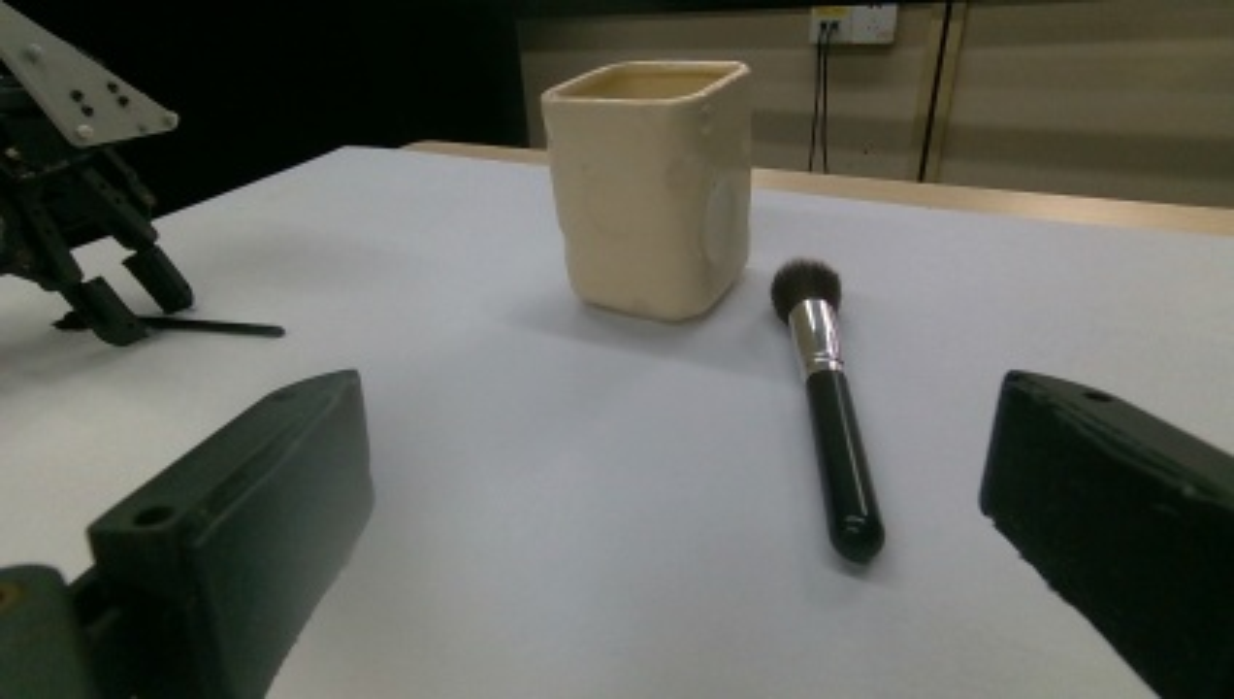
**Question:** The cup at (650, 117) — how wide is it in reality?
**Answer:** 95 millimeters

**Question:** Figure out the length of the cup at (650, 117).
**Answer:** 133 millimeters

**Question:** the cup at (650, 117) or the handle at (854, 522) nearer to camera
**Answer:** the handle

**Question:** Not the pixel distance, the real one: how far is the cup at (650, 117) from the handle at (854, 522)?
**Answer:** 171 millimeters

